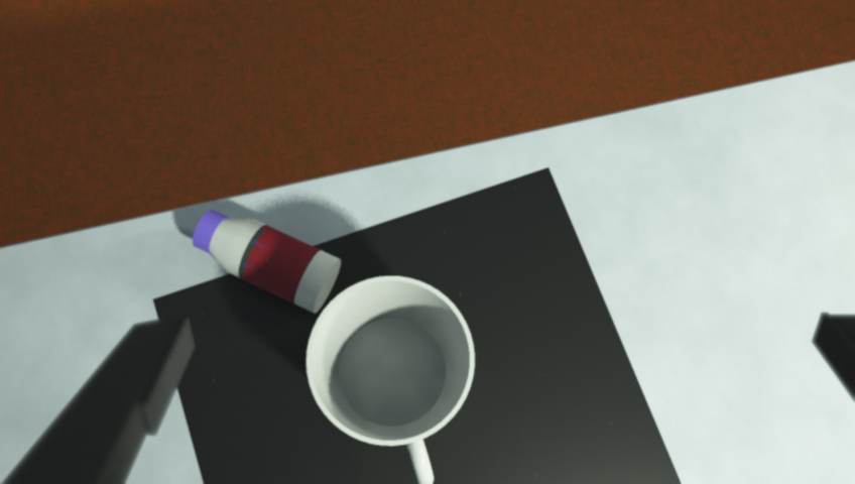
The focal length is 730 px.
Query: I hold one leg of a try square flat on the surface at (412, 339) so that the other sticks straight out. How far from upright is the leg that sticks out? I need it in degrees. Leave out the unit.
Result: 0
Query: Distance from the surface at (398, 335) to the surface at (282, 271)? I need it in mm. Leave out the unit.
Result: 97
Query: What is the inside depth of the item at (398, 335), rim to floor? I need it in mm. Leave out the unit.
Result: 102
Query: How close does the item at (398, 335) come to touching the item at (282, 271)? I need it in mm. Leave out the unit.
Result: 26
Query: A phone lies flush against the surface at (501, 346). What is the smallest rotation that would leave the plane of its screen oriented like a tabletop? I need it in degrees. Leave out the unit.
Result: 0
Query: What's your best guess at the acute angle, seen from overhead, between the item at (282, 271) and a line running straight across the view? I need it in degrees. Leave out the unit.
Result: 25
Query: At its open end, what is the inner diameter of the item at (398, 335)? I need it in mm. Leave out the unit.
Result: 93
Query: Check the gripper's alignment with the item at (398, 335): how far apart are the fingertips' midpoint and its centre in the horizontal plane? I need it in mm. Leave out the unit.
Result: 32
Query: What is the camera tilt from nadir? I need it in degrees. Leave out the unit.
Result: 14
